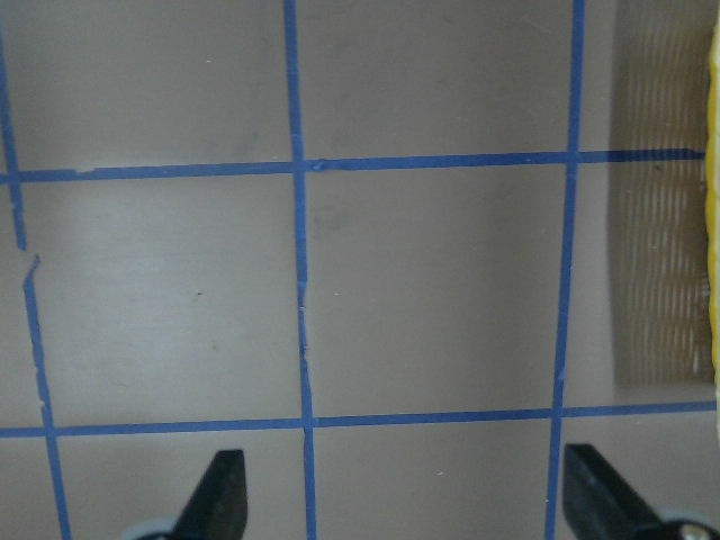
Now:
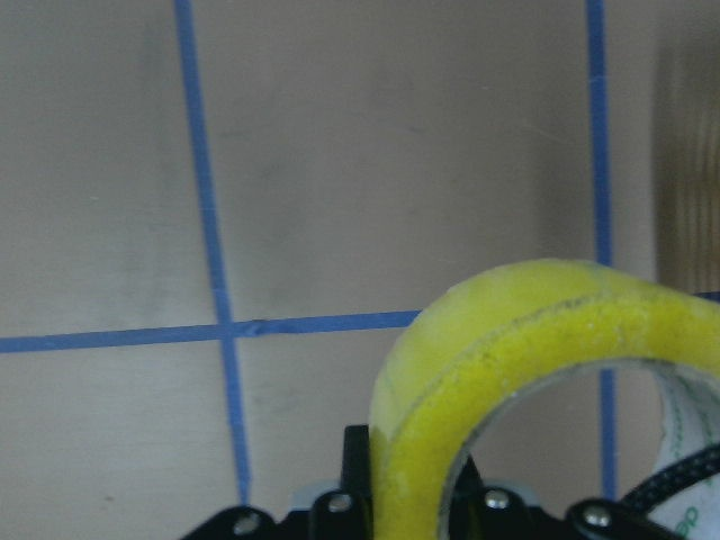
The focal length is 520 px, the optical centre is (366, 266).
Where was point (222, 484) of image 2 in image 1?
[285, 283]
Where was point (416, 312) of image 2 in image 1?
[438, 157]
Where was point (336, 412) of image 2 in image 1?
[374, 232]
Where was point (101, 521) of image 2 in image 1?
[196, 308]
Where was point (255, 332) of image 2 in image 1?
[320, 168]
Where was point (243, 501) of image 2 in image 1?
[299, 297]
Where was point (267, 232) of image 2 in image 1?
[332, 93]
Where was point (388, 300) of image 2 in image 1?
[418, 150]
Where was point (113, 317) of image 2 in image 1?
[215, 152]
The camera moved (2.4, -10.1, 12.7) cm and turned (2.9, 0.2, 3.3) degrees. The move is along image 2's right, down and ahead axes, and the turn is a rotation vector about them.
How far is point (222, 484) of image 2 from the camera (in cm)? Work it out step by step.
Match in image 1: (285, 283)
Lens distortion: small
Without the rotation = (285, 283) rotated by (-2.9, -0.2, -3.3) degrees = (285, 314)
Shift in y = 314 − 484 = -170 px
Pixels from centre = 314 − 266 = 48 px
Depth = (focal length × move down − pixels from centre × move ahead) / shift = (520 × (-10.1) − 48 × 12.7) / (-170) = (-5252 − 609.6) / (-170) = -5861.6 / (-170) = 34.5 cm
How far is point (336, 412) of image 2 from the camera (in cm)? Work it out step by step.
Match in image 1: (374, 232)
Lens distortion: small
Without the rotation = (374, 232) rotated by (-2.9, -0.2, -3.3) degrees = (371, 258)
Shift in y = 258 − 412 = -154 px
Pixels from centre = 258 − 266 = -8 px
Depth = (focal length × move down − pixels from centre × move ahead) / shift = (520 × (-10.1) − (-8) × 12.7) / (-154) = (-5252 − (-101.6)) / (-154) = -5150.4 / (-154) = 33.4 cm
